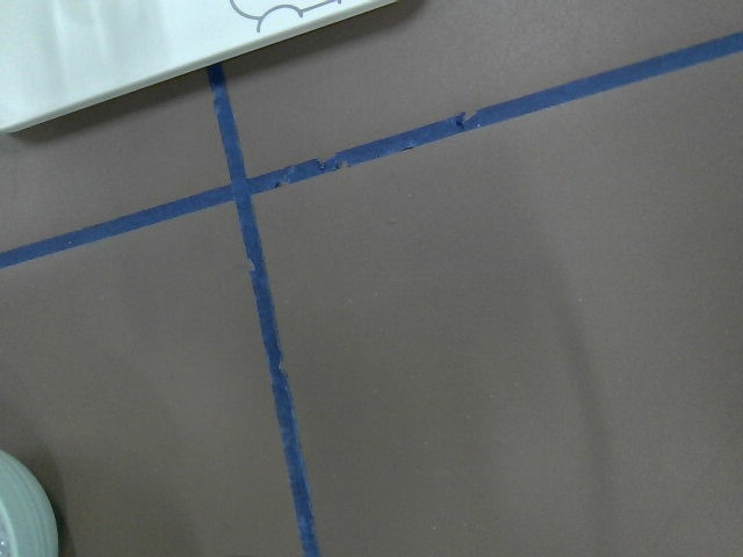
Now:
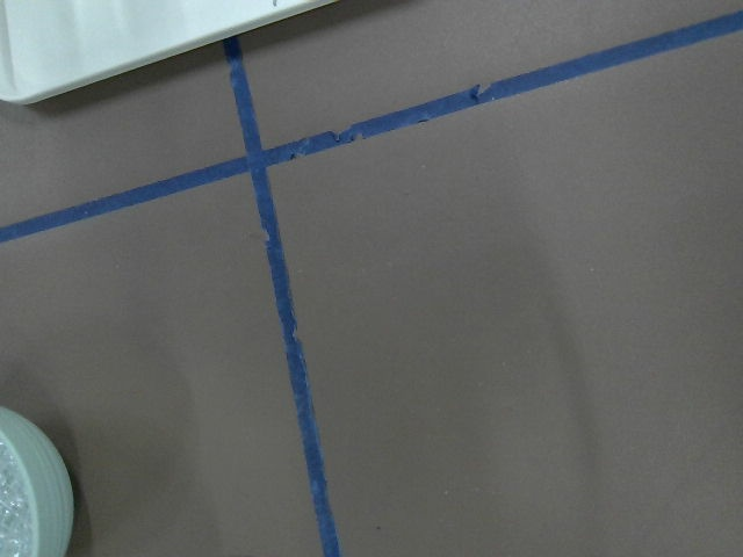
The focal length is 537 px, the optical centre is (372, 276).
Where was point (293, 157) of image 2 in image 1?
[277, 185]
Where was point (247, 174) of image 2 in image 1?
[232, 203]
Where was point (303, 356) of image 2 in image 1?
[289, 389]
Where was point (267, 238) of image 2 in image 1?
[252, 268]
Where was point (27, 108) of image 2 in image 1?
[10, 137]
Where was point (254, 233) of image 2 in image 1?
[239, 263]
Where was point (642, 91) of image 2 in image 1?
[630, 117]
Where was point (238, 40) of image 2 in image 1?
[221, 67]
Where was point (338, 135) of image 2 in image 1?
[323, 163]
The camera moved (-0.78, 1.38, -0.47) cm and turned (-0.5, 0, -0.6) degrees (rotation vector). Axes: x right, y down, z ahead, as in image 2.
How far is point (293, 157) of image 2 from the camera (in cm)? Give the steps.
In image 1: (277, 185)
Lens distortion: small
Corrected for the turn = (277, 185) rotated by (0.5, 0, 0.6) degrees = (278, 179)
Shift in y = 179 - 157 = 22 px
Pixels from centre = 179 - 276 = -97 px
Depth = (focal length * move down - pixels from centre * move ahead) / shift = (537 * 1.38 - (-97) * (-0.47)) / 22 = (741.06 - 45.59) / 22 = 695.47 / 22 = 31.6 cm
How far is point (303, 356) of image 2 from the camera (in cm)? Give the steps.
In image 1: (289, 389)
Lens distortion: small
Corrected for the turn = (289, 389) rotated by (0.5, 0, 0.6) degrees = (288, 383)
Shift in y = 383 - 356 = 27 px
Pixels from centre = 383 - 276 = 107 px
Depth = (focal length * move down - pixels from centre * move ahead) / shift = (537 * 1.38 - 107 * (-0.47)) / 27 = (741.06 - (-50.29)) / 27 = 791.35 / 27 = 29.3 cm
